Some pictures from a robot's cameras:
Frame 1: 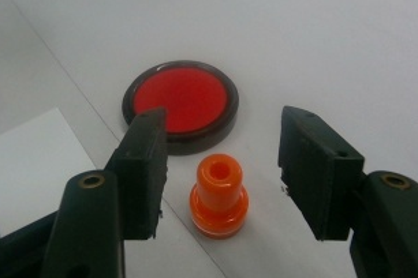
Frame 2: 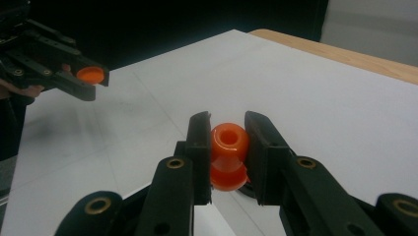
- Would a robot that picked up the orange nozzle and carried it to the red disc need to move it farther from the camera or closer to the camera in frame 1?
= farther
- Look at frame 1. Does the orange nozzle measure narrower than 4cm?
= Yes.
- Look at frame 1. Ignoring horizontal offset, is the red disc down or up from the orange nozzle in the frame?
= up
